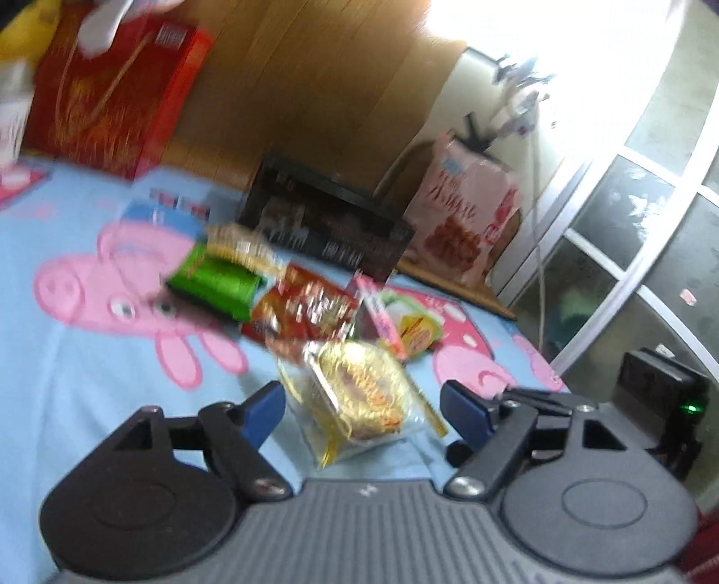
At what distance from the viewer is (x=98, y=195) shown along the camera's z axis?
0.773 ft

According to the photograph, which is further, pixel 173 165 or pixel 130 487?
pixel 173 165

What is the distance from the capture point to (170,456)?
6.2 cm

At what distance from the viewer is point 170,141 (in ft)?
1.248

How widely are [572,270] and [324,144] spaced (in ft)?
1.998

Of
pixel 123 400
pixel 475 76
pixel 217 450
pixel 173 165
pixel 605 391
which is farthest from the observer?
pixel 605 391

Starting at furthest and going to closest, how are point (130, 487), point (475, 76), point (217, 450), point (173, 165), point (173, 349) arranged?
1. point (475, 76)
2. point (173, 165)
3. point (173, 349)
4. point (217, 450)
5. point (130, 487)

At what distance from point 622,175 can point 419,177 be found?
522 mm

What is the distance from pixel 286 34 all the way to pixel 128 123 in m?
0.248

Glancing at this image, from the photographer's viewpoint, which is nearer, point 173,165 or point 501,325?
point 173,165

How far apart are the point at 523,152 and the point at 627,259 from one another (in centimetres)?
33.0

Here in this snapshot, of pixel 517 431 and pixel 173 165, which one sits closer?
pixel 517 431

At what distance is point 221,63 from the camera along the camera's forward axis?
0.339 m

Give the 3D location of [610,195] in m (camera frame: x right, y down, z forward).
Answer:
(0.575, -0.271, 0.608)

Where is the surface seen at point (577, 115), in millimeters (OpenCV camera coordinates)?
(504, -469, 592)

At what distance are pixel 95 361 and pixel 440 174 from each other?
21.00 inches

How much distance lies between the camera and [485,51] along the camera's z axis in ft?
1.466

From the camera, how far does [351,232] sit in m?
0.375

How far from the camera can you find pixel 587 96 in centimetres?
56.2

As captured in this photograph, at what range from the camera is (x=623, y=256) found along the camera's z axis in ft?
1.885

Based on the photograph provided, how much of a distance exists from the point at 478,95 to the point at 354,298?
19.59 inches

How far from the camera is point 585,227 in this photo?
2.167 feet

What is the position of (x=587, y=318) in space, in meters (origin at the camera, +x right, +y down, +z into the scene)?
(0.489, 0.020, 0.634)
